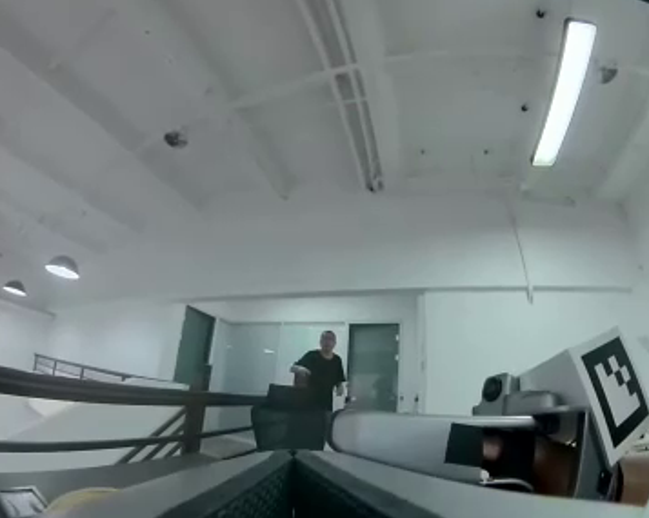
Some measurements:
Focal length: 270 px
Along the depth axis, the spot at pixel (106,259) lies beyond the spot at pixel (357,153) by 1.39 m.
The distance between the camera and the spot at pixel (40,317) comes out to 3.78 m.
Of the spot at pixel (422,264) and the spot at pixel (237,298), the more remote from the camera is the spot at pixel (237,298).
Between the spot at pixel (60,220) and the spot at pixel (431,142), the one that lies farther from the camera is the spot at pixel (60,220).
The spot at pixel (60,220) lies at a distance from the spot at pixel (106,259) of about 1.08 m.
